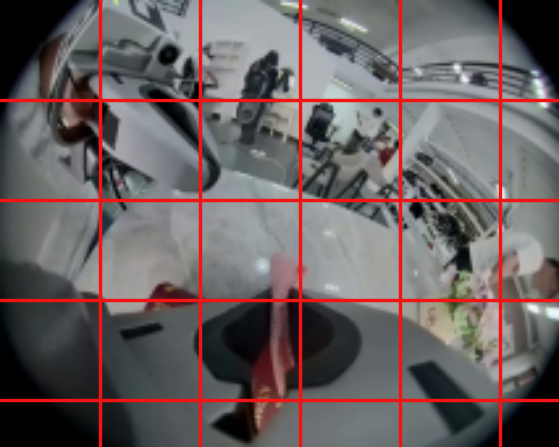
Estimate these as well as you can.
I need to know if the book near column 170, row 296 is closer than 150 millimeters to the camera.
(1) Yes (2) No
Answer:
1
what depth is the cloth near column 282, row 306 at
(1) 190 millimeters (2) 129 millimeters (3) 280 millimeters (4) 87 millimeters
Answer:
4
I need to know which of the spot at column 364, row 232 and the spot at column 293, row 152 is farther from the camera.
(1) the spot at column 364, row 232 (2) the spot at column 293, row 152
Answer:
2
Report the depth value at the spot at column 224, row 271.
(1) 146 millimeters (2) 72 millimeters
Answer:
1
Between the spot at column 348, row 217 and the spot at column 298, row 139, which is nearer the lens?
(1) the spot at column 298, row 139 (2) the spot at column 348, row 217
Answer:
2
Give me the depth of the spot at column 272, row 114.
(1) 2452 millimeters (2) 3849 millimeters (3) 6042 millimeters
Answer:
1
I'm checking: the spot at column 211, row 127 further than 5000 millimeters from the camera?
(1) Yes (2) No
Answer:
2
